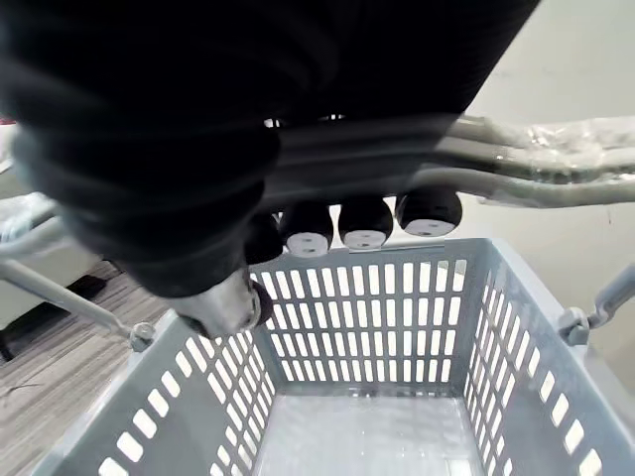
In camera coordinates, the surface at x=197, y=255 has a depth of 6 cm.
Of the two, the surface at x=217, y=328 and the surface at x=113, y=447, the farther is the surface at x=113, y=447.
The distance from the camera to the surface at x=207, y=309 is 8 cm.
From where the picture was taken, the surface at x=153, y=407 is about 19 cm away.
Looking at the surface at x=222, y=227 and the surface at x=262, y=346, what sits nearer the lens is the surface at x=222, y=227.
